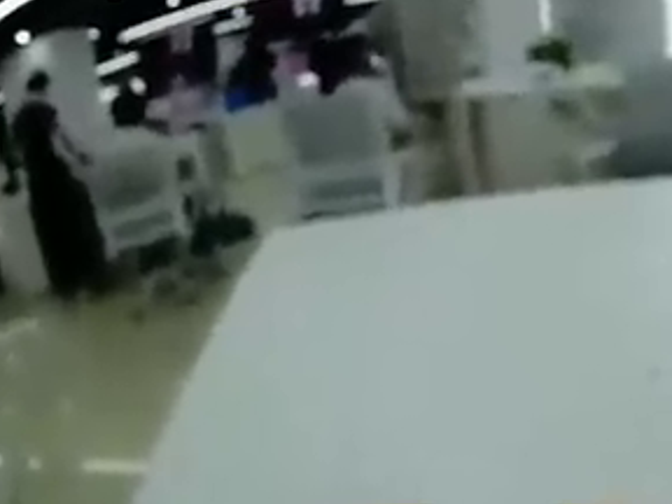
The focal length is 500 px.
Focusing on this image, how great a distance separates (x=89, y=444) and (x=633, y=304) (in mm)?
2142

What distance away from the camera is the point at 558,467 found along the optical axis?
29.9 cm

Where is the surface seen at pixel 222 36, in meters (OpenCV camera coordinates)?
(-0.850, -1.447, 3.121)

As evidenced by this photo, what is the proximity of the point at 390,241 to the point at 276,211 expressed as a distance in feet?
9.381

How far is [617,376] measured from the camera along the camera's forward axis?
0.366m

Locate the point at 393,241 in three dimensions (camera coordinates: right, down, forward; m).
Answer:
(0.089, -0.016, 0.771)

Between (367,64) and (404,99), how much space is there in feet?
0.920

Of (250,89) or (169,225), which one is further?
(250,89)

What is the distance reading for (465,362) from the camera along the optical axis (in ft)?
1.454

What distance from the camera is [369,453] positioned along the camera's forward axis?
0.364 m

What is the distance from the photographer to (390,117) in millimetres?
2125

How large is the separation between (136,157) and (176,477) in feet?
8.116

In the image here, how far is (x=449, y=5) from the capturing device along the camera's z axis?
2304 mm

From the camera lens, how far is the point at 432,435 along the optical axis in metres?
0.366

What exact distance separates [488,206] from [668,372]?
1.737 ft

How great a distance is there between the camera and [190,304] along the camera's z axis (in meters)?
2.856

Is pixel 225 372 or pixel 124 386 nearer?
pixel 225 372

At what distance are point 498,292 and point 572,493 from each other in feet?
0.987

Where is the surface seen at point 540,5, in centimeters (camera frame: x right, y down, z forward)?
(193.6, -265.9, 445.3)

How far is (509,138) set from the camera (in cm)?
280.3

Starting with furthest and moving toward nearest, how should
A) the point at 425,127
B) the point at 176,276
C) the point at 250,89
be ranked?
the point at 250,89 → the point at 176,276 → the point at 425,127

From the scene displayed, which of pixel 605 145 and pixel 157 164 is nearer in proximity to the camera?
pixel 605 145

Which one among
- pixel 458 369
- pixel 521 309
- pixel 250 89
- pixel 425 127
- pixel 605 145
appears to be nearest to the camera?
pixel 458 369
